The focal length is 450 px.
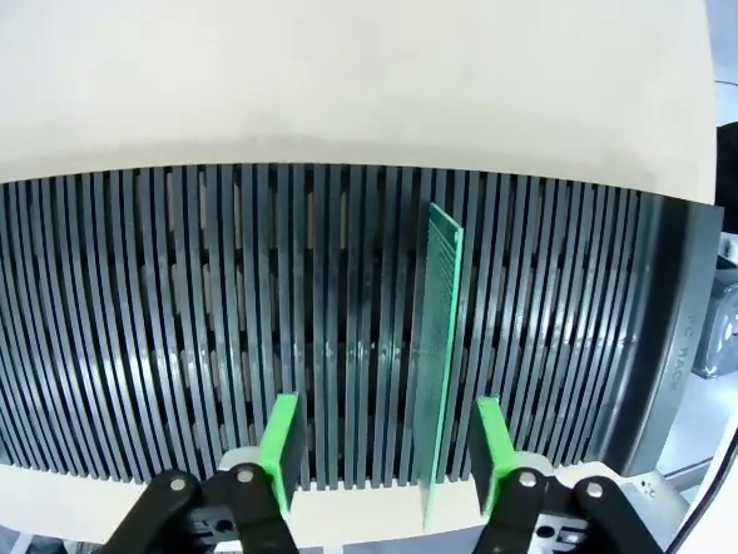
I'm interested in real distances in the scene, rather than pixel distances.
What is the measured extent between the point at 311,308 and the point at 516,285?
0.103m

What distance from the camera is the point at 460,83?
0.686ft

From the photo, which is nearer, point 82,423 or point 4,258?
point 4,258

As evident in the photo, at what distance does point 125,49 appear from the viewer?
0.182 meters

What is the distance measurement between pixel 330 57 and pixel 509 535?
8.10 inches

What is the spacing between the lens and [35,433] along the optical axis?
0.207 m

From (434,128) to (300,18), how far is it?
87mm

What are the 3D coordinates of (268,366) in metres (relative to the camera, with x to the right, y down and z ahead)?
(-0.049, 0.043, 0.211)

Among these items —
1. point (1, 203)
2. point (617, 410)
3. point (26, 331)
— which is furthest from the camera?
point (617, 410)

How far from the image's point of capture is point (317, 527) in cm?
27.1

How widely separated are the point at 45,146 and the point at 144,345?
0.401 feet

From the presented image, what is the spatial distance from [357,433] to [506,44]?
222 millimetres

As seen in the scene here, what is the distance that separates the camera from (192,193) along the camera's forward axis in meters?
0.185

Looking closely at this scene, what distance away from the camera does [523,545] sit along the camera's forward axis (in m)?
0.075

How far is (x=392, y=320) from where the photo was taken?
8.50 inches

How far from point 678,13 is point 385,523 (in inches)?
15.80

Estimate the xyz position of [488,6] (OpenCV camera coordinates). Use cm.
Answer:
(6.1, -14.2, 19.9)

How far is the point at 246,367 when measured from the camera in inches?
8.41

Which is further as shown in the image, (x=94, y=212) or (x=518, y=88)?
(x=518, y=88)

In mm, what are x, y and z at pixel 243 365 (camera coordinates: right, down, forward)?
(-62, 43, 213)

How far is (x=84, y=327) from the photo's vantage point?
0.635 feet

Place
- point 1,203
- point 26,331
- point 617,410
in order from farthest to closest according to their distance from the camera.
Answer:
point 617,410
point 26,331
point 1,203

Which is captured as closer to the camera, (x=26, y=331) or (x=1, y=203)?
(x=1, y=203)
